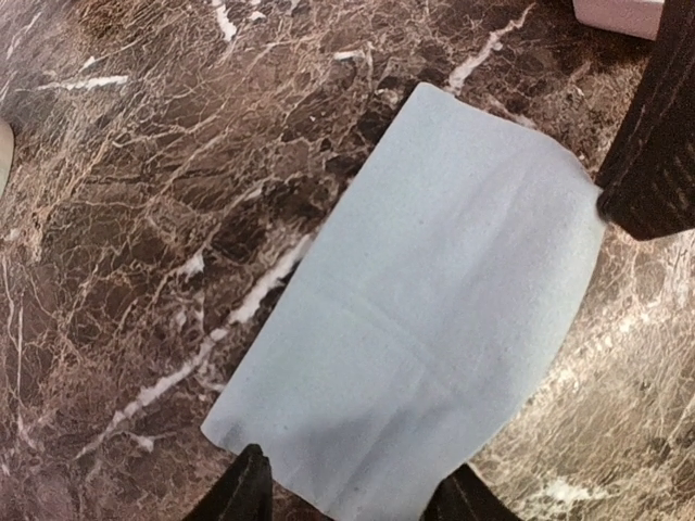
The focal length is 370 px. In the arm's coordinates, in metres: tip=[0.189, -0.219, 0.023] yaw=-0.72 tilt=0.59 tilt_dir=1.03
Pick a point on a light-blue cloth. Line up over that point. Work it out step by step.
Light-blue cloth: pixel (424, 317)
Where the gripper would land: (351, 445)
Offset right in the picture ~ 0.022 m
Offset up in the picture ~ 0.039 m
Picture right, in the arm's axes = (cos(yaw), sin(yaw)) = (cos(-0.72), sin(-0.72)) = (0.752, -0.659)
Picture up, in the arm's axes = (-sin(yaw), cos(yaw)) = (0.659, 0.752)
Move = offset right * picture right + offset up * picture up = 0.022 * (0.752, -0.659) + 0.039 * (0.659, 0.752) = (0.042, 0.015) m
Target = tip + move = (0.189, -0.219) + (0.042, 0.015) = (0.231, -0.204) m
Distance to move = sqrt(0.042**2 + 0.015**2) = 0.045 m
Lined up to begin with (within 0.02 m)? 0.045 >= 0.02, so no
